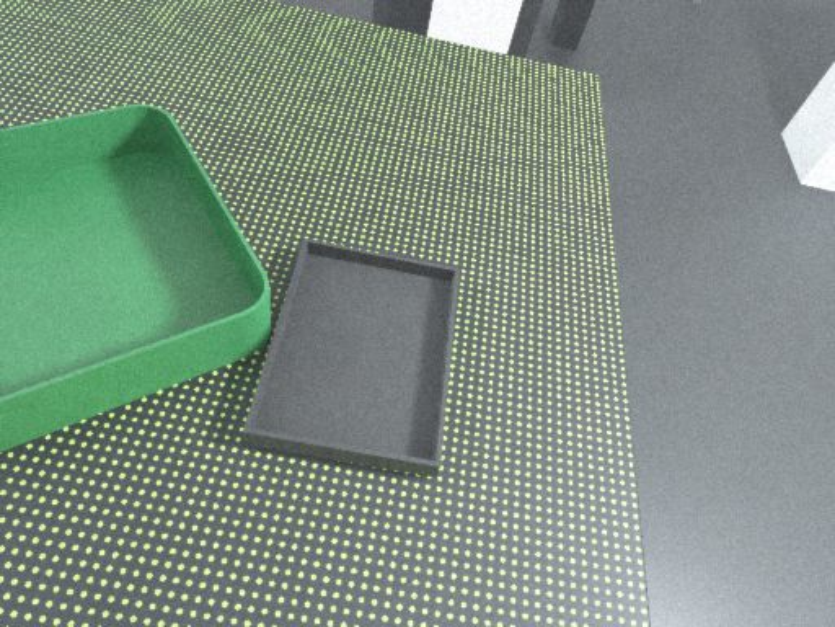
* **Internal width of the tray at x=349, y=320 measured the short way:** 153 millimetres
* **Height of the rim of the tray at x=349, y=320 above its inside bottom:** 18 millimetres
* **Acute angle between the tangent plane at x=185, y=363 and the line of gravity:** 0°
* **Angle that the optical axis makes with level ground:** 52°
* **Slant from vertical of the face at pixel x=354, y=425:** 90°
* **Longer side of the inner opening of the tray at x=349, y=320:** 212 millimetres
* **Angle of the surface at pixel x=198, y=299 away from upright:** 90°
